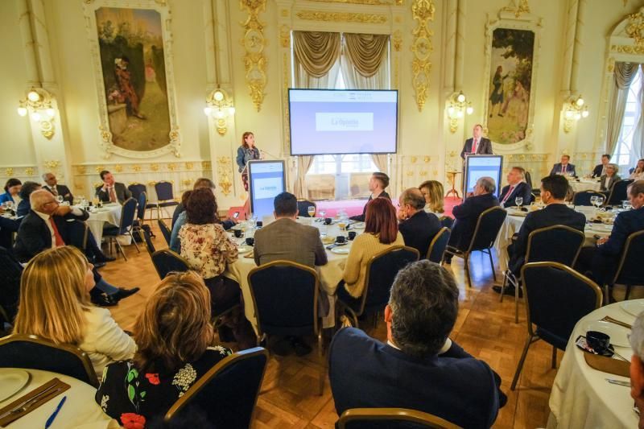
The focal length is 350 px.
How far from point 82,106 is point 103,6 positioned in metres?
2.08

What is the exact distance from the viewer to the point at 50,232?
3.80 m

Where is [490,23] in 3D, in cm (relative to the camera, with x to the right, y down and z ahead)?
(424, -480, 891)

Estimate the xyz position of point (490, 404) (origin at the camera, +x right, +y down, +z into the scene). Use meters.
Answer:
(0.51, 0.58, 1.08)

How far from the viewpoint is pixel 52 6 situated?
7.05 metres

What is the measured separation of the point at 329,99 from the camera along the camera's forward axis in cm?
785

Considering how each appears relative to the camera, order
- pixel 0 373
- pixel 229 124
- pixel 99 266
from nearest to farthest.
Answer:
pixel 0 373 → pixel 99 266 → pixel 229 124

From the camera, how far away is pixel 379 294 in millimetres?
2648

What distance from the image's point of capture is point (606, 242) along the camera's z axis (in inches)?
123

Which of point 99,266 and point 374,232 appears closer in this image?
point 374,232

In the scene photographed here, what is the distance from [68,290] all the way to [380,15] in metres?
8.71

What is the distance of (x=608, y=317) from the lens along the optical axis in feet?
5.69

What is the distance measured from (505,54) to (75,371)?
35.5 feet

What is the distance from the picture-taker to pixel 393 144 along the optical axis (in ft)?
27.9

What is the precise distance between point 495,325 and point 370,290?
1.54 m

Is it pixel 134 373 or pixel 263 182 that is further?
pixel 263 182

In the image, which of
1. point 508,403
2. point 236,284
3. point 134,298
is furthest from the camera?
point 134,298

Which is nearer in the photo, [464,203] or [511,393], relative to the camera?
[511,393]

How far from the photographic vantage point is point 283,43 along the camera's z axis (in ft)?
26.0

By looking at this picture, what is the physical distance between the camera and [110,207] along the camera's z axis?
5641 millimetres

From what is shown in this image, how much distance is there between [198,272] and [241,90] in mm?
6259

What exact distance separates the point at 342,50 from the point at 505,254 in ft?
20.2

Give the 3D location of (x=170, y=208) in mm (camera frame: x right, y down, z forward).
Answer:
(-3592, -152, 8391)
